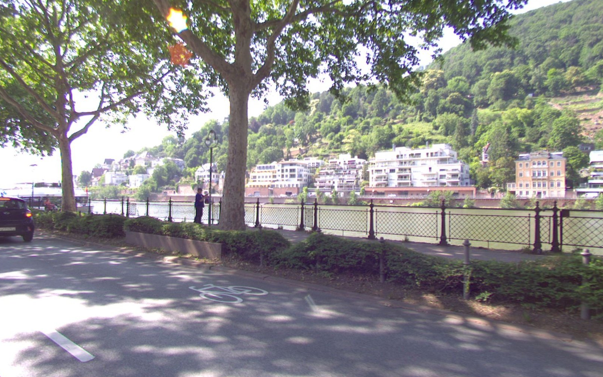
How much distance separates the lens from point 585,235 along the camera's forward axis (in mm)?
9780

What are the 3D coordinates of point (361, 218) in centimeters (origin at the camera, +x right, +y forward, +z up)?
(200, 1269, -97)

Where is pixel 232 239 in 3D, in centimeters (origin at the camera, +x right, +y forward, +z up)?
(-153, 807, -109)

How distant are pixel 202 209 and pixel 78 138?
1000 cm

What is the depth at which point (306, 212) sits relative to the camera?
14.8 meters

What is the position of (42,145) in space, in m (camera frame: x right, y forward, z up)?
(-25.71, 35.29, 4.13)

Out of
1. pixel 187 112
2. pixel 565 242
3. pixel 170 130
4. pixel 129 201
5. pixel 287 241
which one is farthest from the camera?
pixel 170 130

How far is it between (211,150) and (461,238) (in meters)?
9.16

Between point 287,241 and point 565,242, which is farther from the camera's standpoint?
point 565,242

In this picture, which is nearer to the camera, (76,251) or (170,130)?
(76,251)

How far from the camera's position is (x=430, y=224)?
37.2 feet

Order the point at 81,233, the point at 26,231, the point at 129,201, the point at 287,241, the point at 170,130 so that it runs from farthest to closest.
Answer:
the point at 170,130 > the point at 129,201 > the point at 81,233 > the point at 26,231 > the point at 287,241

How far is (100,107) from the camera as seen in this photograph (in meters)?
23.1

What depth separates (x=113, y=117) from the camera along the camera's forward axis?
27658 mm

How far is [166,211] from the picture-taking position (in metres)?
19.8

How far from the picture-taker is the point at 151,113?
90.9 feet

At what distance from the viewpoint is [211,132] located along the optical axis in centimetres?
1424

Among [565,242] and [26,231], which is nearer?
[565,242]

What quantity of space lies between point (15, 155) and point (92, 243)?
137ft

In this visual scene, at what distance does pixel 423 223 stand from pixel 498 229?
6.57 feet

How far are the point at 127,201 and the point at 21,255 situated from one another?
1368cm

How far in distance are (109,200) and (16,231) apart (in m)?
14.8

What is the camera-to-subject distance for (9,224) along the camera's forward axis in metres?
10.6
